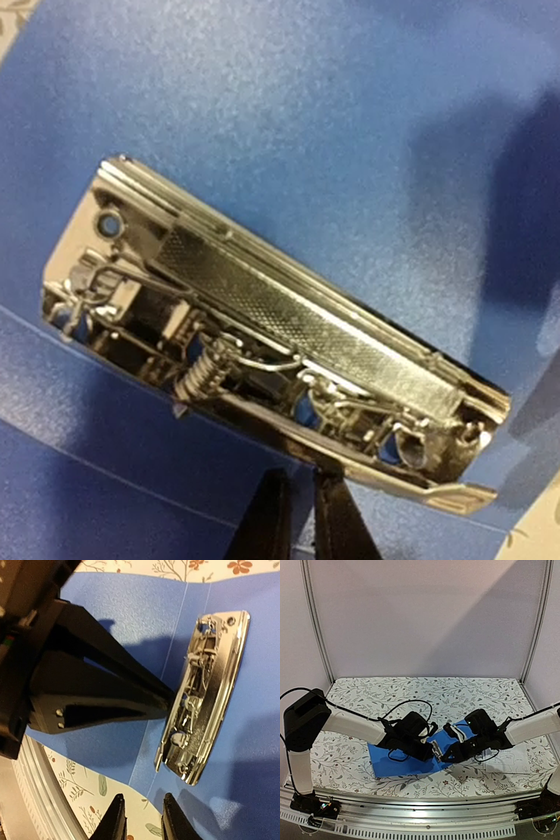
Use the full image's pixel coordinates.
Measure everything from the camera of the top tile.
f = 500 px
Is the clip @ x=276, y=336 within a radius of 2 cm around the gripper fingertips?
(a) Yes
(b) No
(b)
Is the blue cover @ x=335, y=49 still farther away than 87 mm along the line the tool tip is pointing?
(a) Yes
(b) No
(b)
